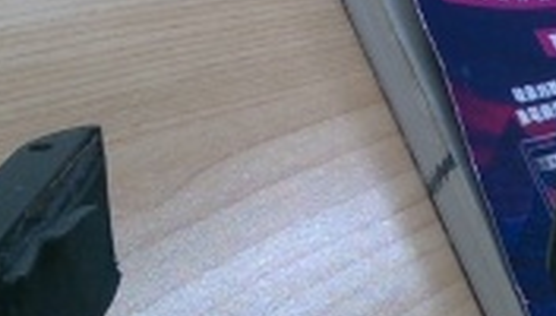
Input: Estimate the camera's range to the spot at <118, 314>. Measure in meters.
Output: About 0.137 meters
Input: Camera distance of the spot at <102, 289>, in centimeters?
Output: About 10.0 centimeters
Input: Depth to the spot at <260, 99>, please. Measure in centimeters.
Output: About 17.9 centimeters
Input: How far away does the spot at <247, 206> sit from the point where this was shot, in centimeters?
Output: About 15.9 centimeters
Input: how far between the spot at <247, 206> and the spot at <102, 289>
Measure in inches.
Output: About 2.4 inches
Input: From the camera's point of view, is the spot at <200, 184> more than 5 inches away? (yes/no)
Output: Yes
